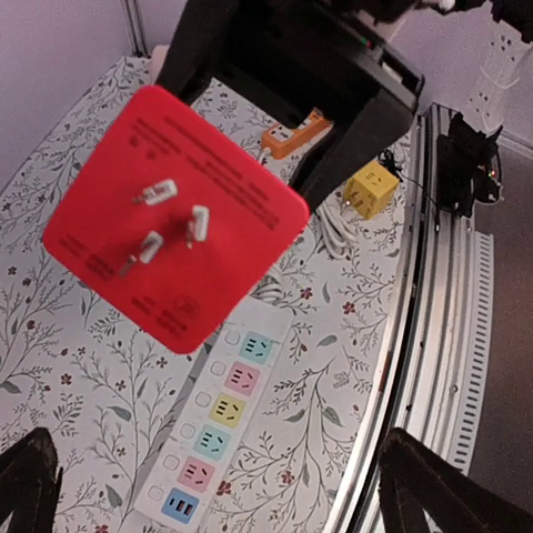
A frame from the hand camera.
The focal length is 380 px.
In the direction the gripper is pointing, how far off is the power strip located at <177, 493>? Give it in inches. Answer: 6.4 inches more.
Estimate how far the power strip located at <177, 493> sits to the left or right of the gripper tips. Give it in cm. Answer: Something like 4.5 centimeters to the left.
